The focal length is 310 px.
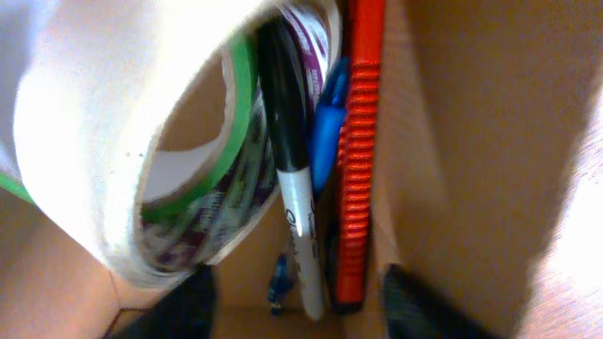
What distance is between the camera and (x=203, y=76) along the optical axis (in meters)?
0.128

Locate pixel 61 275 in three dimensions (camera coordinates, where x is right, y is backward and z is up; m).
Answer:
(-0.108, -0.135, -0.047)

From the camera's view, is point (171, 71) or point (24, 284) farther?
point (24, 284)

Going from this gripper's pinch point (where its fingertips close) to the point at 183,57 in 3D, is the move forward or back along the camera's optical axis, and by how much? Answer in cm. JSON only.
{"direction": "back", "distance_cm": 3.9}

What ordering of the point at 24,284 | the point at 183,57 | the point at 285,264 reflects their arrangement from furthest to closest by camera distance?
1. the point at 285,264
2. the point at 24,284
3. the point at 183,57

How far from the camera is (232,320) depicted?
17.7 cm

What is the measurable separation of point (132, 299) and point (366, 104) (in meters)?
0.171

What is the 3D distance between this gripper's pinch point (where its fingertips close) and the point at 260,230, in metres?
0.067

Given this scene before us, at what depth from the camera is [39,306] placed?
0.125 metres

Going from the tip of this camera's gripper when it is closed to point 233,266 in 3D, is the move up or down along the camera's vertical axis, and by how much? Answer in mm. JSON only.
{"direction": "down", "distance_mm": 19}

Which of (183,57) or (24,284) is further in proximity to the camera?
(24,284)

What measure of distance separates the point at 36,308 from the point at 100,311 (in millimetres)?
43

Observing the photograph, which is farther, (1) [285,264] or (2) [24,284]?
(1) [285,264]

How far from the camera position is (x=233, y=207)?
0.395 ft

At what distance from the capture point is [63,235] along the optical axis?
137mm

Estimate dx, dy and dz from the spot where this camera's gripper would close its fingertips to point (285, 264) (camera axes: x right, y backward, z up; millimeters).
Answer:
(-8, -72, -18)

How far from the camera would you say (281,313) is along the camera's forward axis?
0.180m

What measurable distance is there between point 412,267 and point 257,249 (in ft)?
0.310

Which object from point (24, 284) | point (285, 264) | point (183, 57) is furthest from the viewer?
point (285, 264)

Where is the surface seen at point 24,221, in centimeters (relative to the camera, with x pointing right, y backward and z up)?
(-10.7, -11.6, -2.0)

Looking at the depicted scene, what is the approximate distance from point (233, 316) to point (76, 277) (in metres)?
0.083

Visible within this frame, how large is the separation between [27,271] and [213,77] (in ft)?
0.347

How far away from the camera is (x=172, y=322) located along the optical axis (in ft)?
0.215

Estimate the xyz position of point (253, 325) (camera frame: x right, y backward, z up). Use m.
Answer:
(-0.028, -0.176, -0.090)

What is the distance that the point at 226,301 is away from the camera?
179 mm

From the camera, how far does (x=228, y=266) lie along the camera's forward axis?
0.169m
